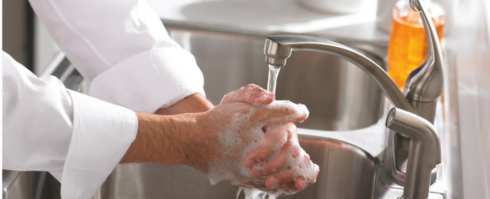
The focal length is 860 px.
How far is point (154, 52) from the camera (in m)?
1.156
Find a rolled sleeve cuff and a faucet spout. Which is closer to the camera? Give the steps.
Rolled sleeve cuff: at (149, 80), depth ≈ 113.7 cm
Faucet spout: at (334, 48), depth ≈ 94.4 cm
Comparison: 94.4 < 113.7
Answer: faucet spout
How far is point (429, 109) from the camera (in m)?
1.023
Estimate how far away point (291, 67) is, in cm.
144.0
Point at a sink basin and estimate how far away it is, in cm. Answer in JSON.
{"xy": [295, 80], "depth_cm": 144.0}
